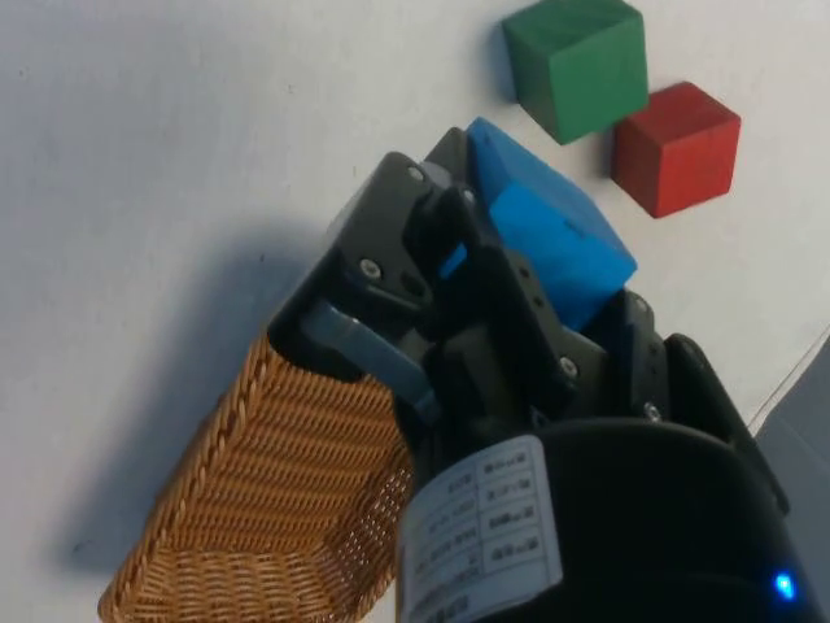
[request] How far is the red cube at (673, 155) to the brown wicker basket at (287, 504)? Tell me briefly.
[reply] approx 33.6 cm
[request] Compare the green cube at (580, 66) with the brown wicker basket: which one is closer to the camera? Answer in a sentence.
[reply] That's the green cube.
